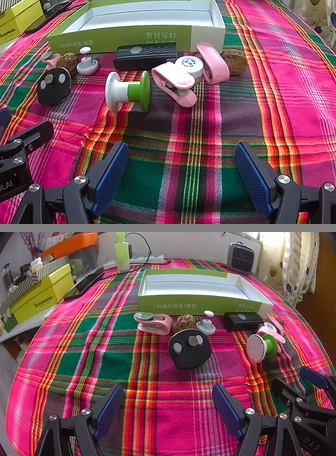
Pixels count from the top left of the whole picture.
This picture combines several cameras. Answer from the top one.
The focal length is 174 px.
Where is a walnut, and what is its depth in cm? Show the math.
Location: (234, 61)
Edge pixels: (229, 48), (241, 73)
Size in the image = √((241 - 229)² + (73 - 48)²) = 28 px
True size ≈ 2.8 cm
Depth = focal length · true size / size in the image = 174 · 2.8 / 28 = 17.4 cm
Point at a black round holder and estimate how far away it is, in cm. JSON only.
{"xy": [54, 86], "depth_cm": 14.4}
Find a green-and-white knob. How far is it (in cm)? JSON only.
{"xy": [128, 92], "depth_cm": 12.7}
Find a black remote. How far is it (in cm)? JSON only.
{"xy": [145, 57], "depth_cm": 16.5}
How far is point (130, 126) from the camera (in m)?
0.13
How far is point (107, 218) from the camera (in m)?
0.09
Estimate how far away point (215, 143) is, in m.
0.12
